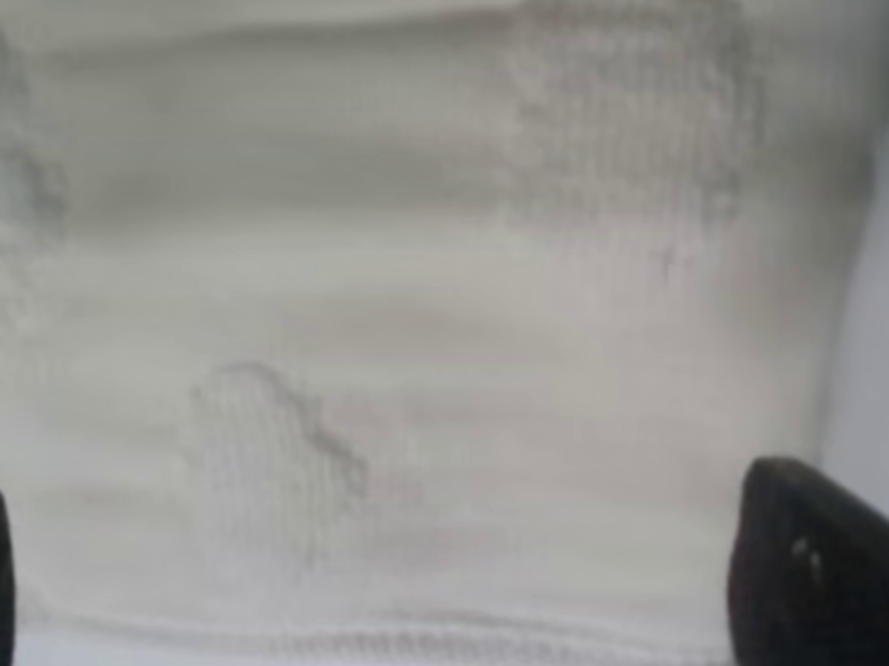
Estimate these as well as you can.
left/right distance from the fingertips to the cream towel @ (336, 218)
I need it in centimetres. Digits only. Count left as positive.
0.2
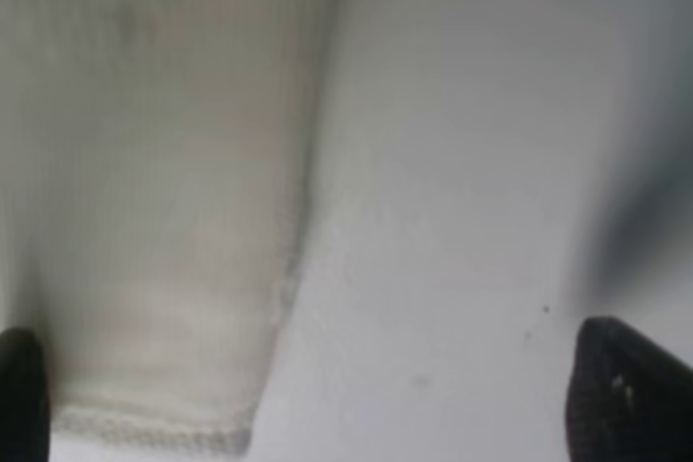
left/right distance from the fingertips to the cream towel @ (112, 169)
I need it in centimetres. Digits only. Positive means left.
2.6
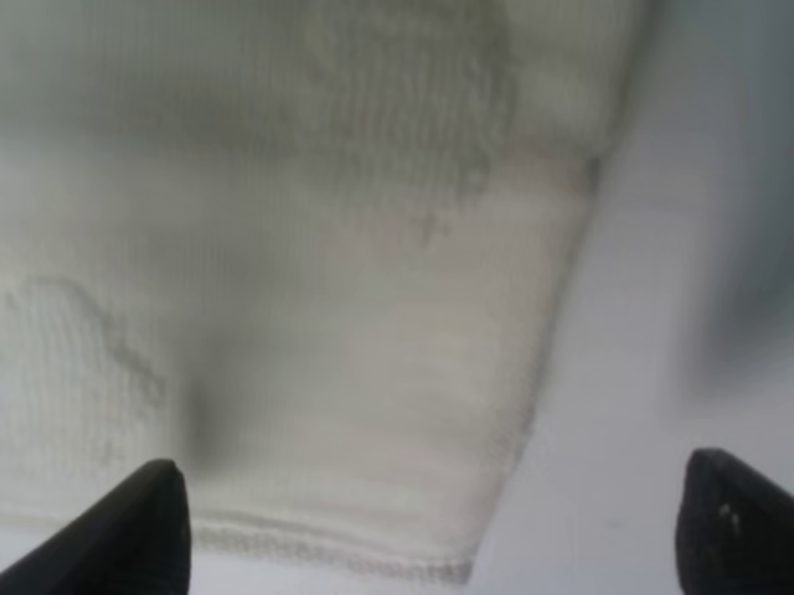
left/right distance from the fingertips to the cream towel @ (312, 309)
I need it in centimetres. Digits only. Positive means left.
1.8
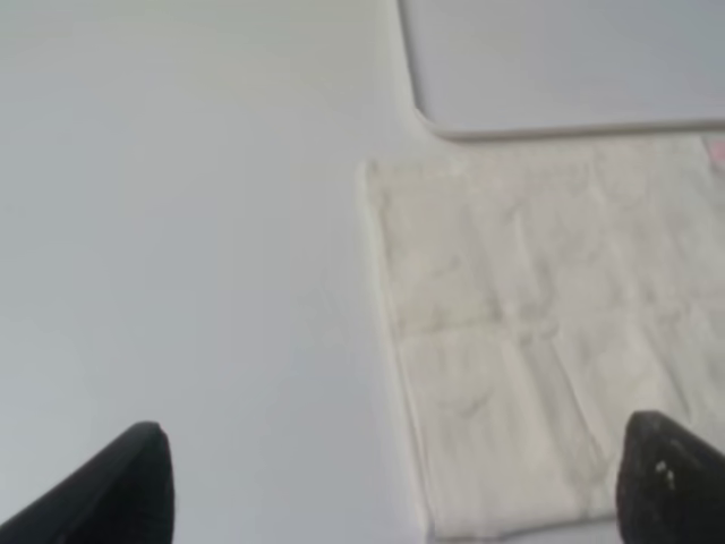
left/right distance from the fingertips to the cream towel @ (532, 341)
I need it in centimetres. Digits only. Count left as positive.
-9.6
